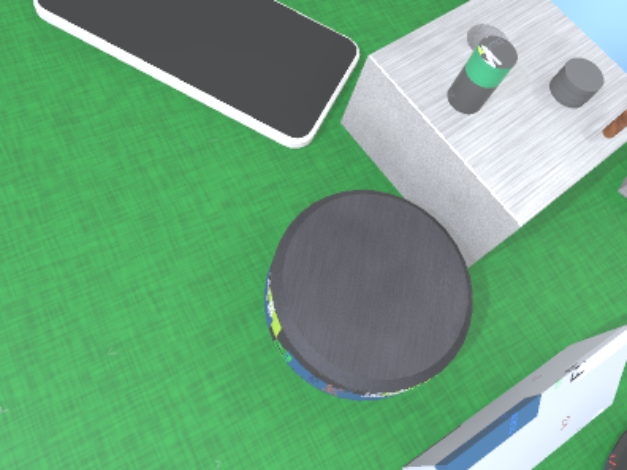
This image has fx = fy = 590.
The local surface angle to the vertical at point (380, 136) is 0 degrees.
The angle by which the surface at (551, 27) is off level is 0 degrees.
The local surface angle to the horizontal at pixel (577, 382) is 58 degrees.
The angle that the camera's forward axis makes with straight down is 24 degrees.
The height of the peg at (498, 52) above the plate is 0.032 meters.
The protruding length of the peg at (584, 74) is 0.013 meters.
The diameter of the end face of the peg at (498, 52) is 0.016 meters.
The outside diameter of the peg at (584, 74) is 0.019 meters.
